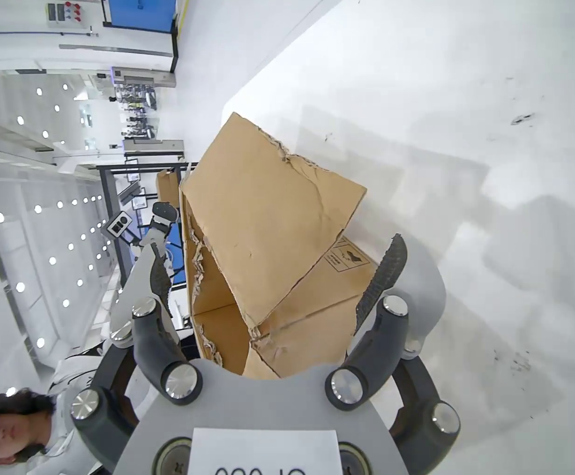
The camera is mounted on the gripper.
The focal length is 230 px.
Find the depth of the spot at (378, 195).
Answer: roughly 9.2 inches
What's the straight distance from the spot at (426, 116) over to the spot at (485, 206)?
Answer: roughly 3.2 inches
Please compare the spot at (426, 116) and the spot at (372, 137) and say which is nearer to the camera.
Answer: the spot at (426, 116)
